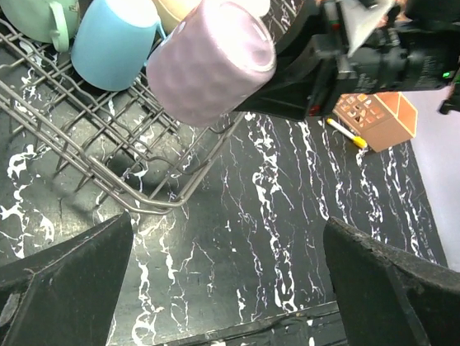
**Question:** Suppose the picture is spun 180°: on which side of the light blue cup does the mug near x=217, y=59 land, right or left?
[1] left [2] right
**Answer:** [1]

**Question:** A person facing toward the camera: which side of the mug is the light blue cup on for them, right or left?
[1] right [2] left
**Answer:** [1]

